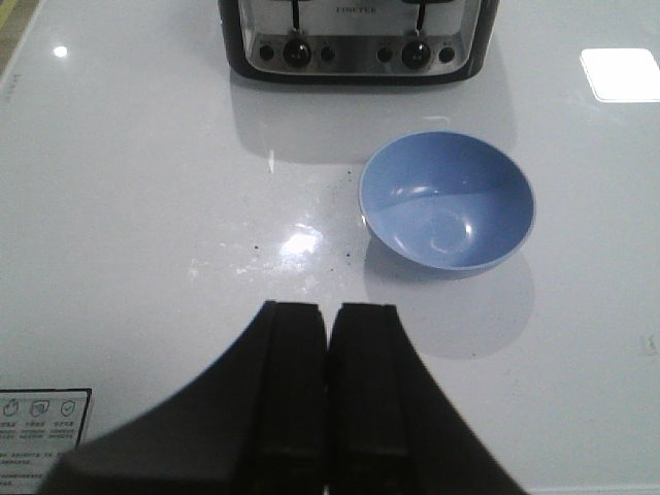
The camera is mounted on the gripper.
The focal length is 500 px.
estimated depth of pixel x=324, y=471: 71 millimetres
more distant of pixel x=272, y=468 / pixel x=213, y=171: Pixel x=213, y=171
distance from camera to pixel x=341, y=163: 480 millimetres
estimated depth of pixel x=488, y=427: 351 millimetres
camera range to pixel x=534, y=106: 518 millimetres
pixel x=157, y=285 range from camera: 411 millimetres
